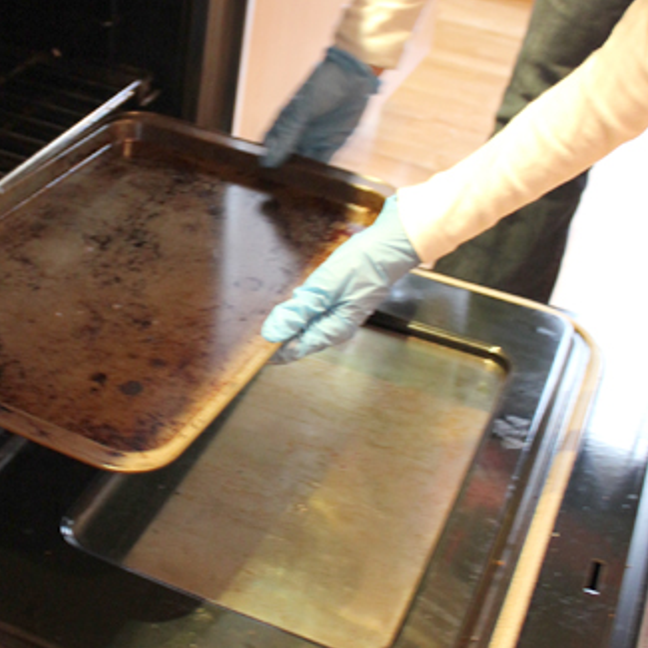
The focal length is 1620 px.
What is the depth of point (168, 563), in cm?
146.6
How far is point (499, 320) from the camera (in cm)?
169.5
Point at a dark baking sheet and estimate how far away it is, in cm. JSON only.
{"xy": [106, 288], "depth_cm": 153.4}
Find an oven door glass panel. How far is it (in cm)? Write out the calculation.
Location: (310, 493)
Endpoints: (138, 573), (497, 397)
Apparent size = sqrt((497 - 138)^2 + (573 - 397)^2) = 400 px
True size ≈ 37.7 cm
Depth = focal length * true size / apparent size = 1620 * 37.7 / 400 = 152.7 cm
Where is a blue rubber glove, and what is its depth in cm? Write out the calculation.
Location: (343, 290)
Endpoints: (272, 359), (403, 230)
Apparent size = sqrt((403 - 272)^2 + (359 - 230)^2) = 184 px
True size ≈ 17.0 cm
Depth = focal length * true size / apparent size = 1620 * 17.0 / 184 = 149.7 cm
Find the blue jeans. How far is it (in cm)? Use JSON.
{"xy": [551, 54], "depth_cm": 195.0}
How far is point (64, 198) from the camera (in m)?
1.66
